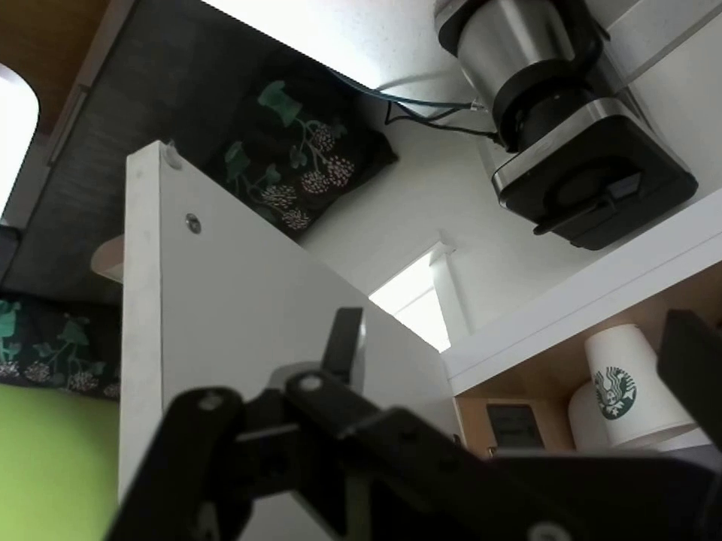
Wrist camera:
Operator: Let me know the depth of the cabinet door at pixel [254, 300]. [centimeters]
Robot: Somewhere near 27.6 centimeters.
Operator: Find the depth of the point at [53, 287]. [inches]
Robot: I'd estimate 74.8 inches.
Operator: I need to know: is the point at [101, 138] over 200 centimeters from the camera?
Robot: Nope.
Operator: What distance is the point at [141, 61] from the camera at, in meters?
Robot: Somewhere near 1.243 meters.
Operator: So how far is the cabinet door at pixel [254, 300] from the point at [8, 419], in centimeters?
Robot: It comes to 192.9 centimeters.
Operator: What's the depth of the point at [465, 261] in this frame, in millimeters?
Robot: Maybe 1047 millimeters.
